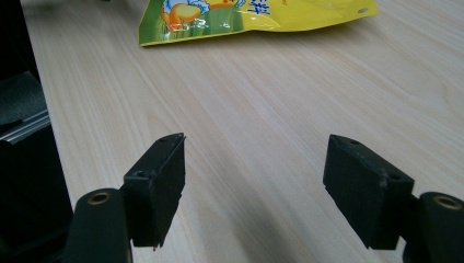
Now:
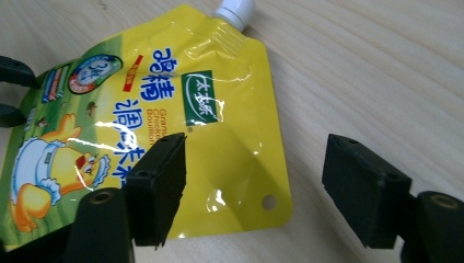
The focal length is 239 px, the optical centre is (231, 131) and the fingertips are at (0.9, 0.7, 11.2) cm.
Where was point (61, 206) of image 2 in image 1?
[209, 16]
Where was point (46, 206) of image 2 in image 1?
[196, 14]
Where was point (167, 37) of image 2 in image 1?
out of view
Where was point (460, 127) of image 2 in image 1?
out of view
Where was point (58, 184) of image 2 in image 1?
[207, 3]
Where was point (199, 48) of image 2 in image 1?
out of view
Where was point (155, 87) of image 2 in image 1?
out of view
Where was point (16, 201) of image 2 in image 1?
[170, 12]
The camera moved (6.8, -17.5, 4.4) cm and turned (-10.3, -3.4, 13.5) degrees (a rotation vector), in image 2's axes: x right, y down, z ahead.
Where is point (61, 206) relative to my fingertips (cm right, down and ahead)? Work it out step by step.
Match in image 1: (209, 16)
Lens distortion: small
With the camera's turn undone = (209, 16) rotated by (10.3, 3.4, -13.5) degrees = (187, -33)
Shift in y = -33 - 206 = -239 px
Pixels from centre = -33 - 131 = -164 px
Depth = (focal length · move down - pixels from centre · move ahead) / shift = (239 · (-17.5) - (-164) · 4.4) / (-239) = (-4182.5 - (-721.6)) / (-239) = -3460.9 / (-239) = 14.5 cm
Right of the camera = (x - centre x) · depth / focal length = (61 - 231) · 14.5 / 239 = -10.3 cm
Down from the camera = (y - centre y) · depth / focal length = (206 - 131) · 14.5 / 239 = 4.6 cm
Offset = (right, down, depth) - fingertips = (-10.3, 4.6, 14.5) - (0.9, 0.7, 11.2) = (-11.2, 3.9, 3.3) cm
If I closed now, would that point be between the fingertips? no
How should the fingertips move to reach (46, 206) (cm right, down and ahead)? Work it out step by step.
Match in image 1: (196, 14)
Lens distortion: small
With the camera's turn undone = (196, 14) rotated by (10.3, 3.4, -13.5) degrees = (173, -31)
Shift in y = -31 - 206 = -237 px
Pixels from centre = -31 - 131 = -162 px
Depth = (focal length · move down - pixels from centre · move ahead) / shift = (239 · (-17.5) - (-162) · 4.4) / (-237) = (-4182.5 - (-712.8)) / (-237) = -3469.7 / (-237) = 14.6 cm
Right of the camera ≈ -11.5 cm
Down from the camera ≈ 4.7 cm
Offset = (right, down, depth) - fingertips = (-11.5, 4.7, 14.6) - (0.9, 0.7, 11.2) = (-12.4, 4.0, 3.4) cm
If I closed now, would that point be between the fingertips? no
